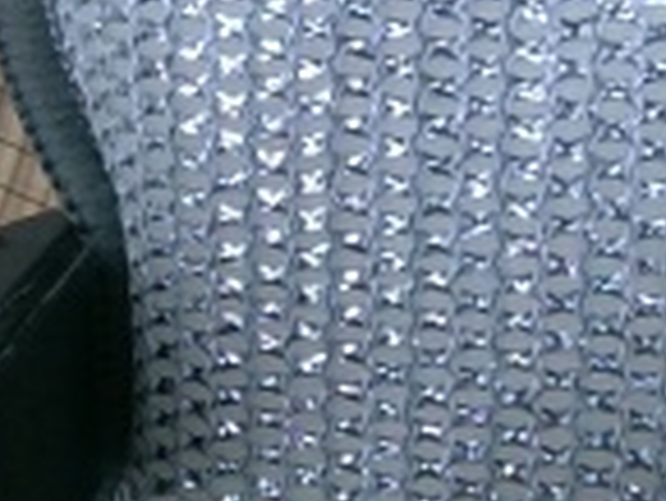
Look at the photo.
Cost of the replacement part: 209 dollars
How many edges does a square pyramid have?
Eight edges
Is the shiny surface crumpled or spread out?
Spread out
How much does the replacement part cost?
The replacement part costs 209 dollars.
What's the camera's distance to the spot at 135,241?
8.0 cm
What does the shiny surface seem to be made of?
Knitted mesh with shiny thread
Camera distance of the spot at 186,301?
8.0 cm
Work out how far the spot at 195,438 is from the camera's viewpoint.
8.2 cm
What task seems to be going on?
Handling an item up close
